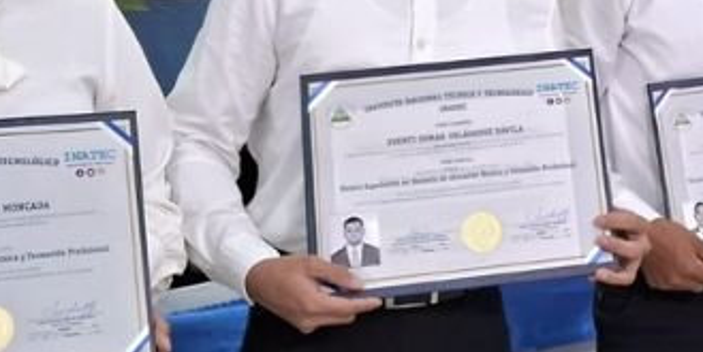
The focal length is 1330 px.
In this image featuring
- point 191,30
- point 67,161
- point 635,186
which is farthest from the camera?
point 191,30

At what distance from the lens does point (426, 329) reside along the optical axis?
1.77 meters

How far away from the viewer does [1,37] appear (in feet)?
5.39

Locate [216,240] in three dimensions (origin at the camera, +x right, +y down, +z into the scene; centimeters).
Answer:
(-18, 8, 182)

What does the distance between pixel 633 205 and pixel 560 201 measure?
29cm

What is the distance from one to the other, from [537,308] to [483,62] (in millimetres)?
1077

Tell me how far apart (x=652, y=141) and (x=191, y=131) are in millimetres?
721

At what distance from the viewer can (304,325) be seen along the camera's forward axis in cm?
168

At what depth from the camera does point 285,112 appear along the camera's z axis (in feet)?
6.17

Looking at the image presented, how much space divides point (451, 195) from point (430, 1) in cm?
30

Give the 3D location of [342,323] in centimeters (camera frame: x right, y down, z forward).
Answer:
(-1, 18, 171)

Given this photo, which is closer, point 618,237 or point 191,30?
point 618,237

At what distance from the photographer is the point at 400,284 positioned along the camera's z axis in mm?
1700

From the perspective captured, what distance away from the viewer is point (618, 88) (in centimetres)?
215

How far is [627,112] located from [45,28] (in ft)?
3.09

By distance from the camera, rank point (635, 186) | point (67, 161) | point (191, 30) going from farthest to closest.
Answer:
point (191, 30) → point (635, 186) → point (67, 161)

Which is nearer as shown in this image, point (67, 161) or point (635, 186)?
point (67, 161)

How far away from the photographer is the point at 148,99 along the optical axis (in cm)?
176

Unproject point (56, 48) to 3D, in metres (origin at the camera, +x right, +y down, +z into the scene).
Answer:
(-0.35, -0.16, 1.66)

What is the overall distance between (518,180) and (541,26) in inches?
11.8

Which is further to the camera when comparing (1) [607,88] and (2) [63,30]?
(1) [607,88]

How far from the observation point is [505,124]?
5.82ft

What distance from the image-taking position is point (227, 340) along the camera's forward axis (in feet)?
7.89
